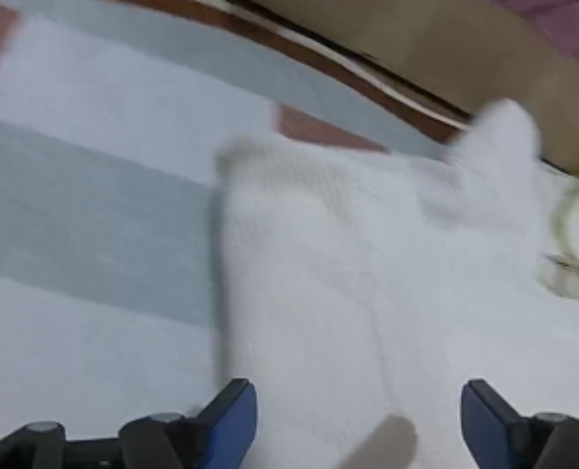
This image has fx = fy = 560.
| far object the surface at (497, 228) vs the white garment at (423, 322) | The surface at (497, 228). |
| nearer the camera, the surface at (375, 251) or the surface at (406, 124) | The surface at (375, 251). |
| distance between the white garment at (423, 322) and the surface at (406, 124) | 139 millimetres. |
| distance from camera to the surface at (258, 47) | 297 millimetres. |
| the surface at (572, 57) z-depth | 318 millimetres. |
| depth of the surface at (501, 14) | 303 millimetres. |
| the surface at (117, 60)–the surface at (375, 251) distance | 147 millimetres. |
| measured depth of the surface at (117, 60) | 243 millimetres. |
